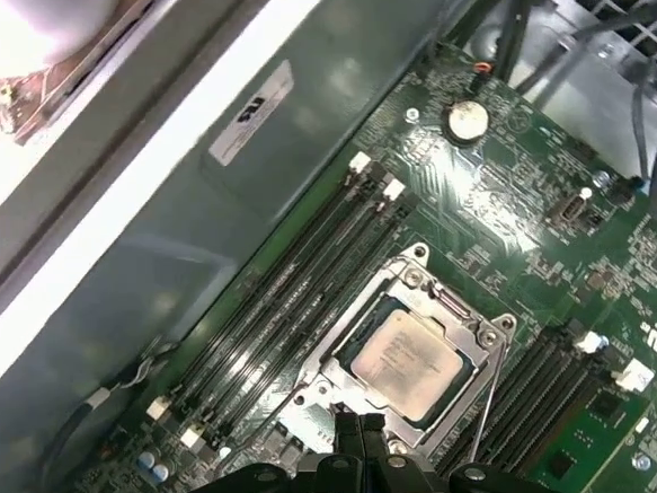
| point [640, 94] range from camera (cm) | 24 |
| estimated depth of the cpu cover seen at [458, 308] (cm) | 21 |
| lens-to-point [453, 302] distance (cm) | 21 |
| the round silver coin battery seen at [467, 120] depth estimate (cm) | 22 |
